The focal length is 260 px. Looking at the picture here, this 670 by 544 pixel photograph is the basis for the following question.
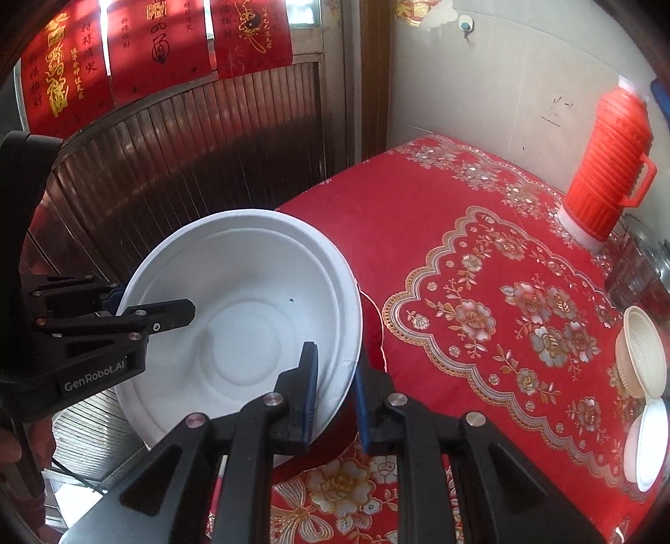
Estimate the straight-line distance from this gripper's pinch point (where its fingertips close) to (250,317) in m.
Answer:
0.072

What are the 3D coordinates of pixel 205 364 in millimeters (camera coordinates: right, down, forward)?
(-86, 55, 154)

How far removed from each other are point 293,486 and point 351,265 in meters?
0.227

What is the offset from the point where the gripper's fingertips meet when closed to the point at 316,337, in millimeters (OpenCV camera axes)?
(-10, -5, 20)

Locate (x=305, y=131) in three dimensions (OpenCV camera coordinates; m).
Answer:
(-0.067, -0.377, 0.560)

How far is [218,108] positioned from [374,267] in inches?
16.70

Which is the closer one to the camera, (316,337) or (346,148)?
(316,337)

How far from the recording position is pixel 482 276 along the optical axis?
10.47 inches

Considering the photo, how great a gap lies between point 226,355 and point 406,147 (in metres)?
0.542

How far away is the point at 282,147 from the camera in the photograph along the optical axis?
545mm

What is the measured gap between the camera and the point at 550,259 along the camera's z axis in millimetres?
281

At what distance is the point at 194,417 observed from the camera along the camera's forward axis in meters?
0.064

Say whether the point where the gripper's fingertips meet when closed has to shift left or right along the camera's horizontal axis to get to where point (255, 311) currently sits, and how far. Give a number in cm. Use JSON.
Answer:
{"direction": "left", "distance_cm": 5.4}

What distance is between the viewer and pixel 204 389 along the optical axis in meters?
0.143

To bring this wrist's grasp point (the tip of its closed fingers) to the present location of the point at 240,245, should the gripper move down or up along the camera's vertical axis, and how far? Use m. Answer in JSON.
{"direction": "up", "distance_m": 0.062}

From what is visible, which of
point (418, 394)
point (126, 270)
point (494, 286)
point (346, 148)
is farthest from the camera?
point (346, 148)

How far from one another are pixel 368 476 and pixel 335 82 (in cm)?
75.7

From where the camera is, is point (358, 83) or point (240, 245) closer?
point (240, 245)

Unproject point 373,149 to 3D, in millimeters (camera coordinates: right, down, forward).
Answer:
(131, -420, 727)

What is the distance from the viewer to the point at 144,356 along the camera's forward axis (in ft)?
0.303

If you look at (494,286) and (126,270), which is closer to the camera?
(494,286)

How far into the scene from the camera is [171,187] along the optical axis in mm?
403

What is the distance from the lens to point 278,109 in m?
0.472

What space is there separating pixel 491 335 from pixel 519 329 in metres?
0.041

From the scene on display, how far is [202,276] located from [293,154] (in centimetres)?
52.3

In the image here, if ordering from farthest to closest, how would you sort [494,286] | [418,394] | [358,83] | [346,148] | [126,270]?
[346,148], [358,83], [126,270], [494,286], [418,394]

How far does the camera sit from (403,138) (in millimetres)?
682
